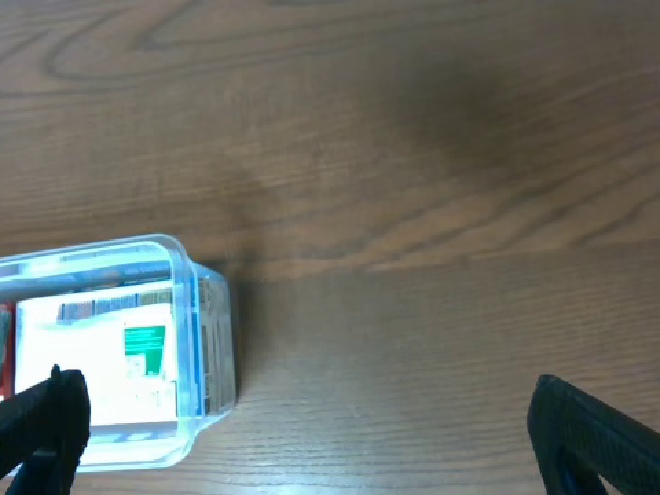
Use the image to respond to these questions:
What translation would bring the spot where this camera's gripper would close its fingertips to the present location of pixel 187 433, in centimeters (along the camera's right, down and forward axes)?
(-8.2, 7.9, 17.2)

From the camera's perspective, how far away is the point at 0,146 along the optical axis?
422mm

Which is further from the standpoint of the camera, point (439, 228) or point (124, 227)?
point (124, 227)

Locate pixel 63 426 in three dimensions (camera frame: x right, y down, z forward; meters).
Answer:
(-0.052, 0.035, 0.084)

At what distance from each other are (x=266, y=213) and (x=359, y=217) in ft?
0.249

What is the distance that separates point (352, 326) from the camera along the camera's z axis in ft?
1.085

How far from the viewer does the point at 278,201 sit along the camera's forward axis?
1.179 ft

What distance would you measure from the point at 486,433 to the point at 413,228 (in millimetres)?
148

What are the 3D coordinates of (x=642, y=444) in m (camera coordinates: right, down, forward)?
(0.046, 0.029, 0.068)

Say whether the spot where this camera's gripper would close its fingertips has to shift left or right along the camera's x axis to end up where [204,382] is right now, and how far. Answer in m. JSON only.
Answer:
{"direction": "left", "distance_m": 0.074}

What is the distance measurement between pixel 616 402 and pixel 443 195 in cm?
17.5

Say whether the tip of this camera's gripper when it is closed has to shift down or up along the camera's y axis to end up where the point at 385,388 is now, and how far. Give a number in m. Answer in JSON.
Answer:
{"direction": "down", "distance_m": 0.065}

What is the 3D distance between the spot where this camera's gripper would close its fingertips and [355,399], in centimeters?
23.9

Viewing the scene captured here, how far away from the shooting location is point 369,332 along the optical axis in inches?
12.89

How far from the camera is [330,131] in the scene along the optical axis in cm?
36.2

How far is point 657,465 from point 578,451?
0.061 feet

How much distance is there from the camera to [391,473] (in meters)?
0.307

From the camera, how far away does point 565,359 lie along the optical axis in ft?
0.990

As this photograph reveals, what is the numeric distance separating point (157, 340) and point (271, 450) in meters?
0.117

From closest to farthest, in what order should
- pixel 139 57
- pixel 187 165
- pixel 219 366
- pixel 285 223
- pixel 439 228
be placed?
pixel 219 366
pixel 439 228
pixel 285 223
pixel 187 165
pixel 139 57

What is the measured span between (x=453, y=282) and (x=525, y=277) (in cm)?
4.9

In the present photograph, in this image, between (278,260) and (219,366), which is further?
(278,260)

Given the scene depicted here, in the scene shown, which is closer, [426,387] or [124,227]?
[426,387]

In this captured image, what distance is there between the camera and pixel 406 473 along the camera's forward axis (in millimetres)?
306

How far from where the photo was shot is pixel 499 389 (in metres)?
0.305

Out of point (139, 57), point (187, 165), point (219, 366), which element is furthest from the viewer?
point (139, 57)

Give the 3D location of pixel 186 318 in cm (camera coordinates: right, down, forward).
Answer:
(-9.0, 4.4, 27.6)
